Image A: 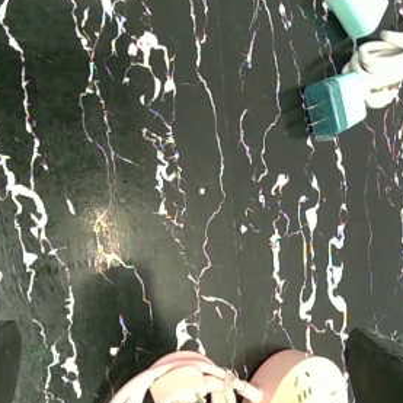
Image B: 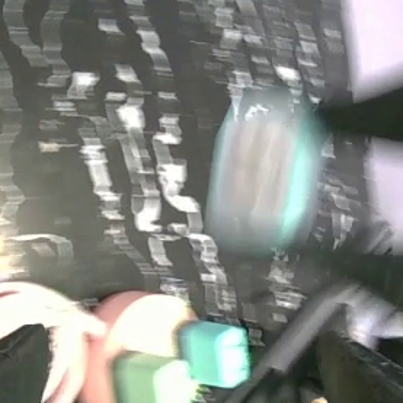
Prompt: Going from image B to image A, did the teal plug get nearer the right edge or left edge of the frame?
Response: Right edge

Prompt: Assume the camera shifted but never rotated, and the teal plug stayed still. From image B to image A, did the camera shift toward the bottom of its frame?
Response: Yes

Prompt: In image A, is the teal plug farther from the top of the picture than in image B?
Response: No

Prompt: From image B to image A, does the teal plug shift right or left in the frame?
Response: Right

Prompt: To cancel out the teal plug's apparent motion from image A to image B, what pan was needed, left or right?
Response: Left

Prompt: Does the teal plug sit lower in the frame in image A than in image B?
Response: No

